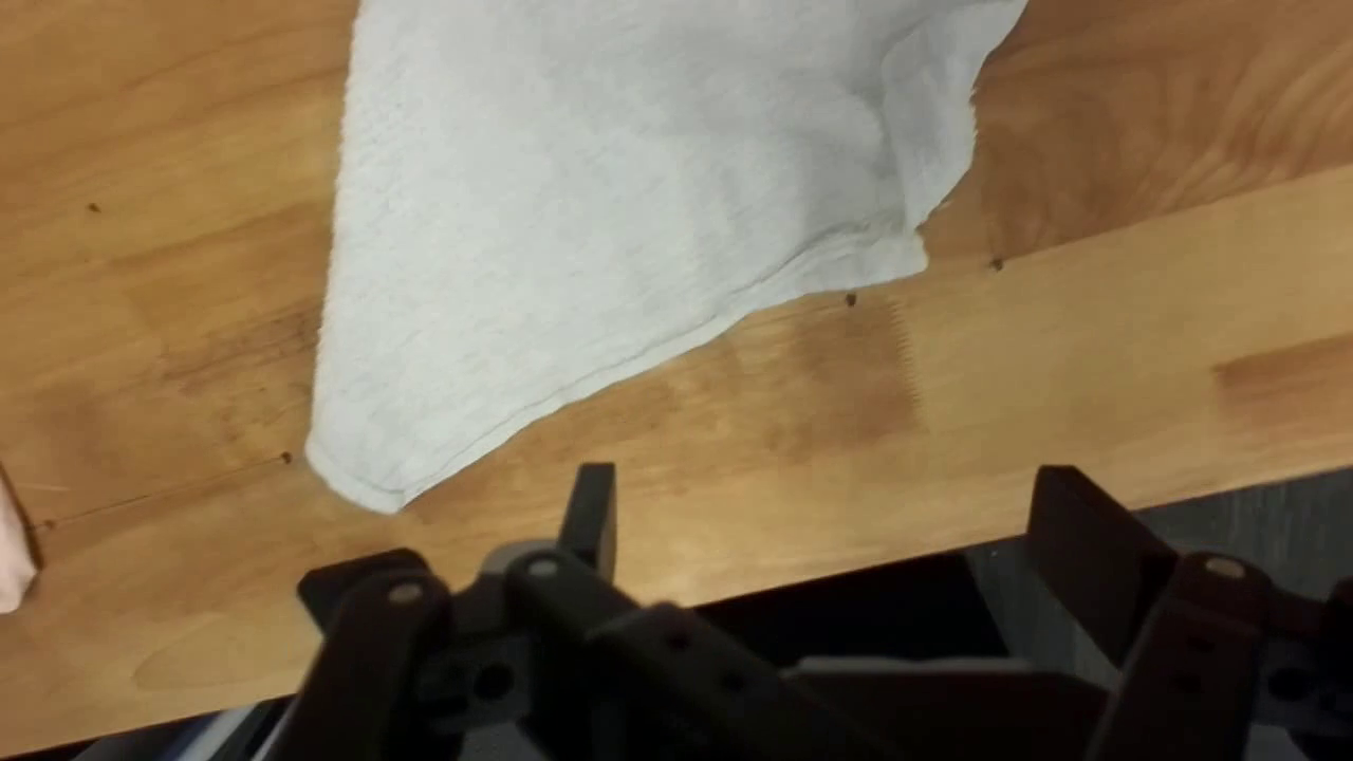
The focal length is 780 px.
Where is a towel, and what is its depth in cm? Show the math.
Position in the image: (612, 201)
Edges: (331, 256), (925, 256)
Size in pixels = 925 − 331 = 594 px
Actual size ≈ 26.3 cm
Depth = focal length × actual size / size in pixels = 780 × 26.3 / 594 = 34.5 cm
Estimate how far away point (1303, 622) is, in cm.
11.2
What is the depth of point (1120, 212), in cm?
32.6
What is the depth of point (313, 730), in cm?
8.3
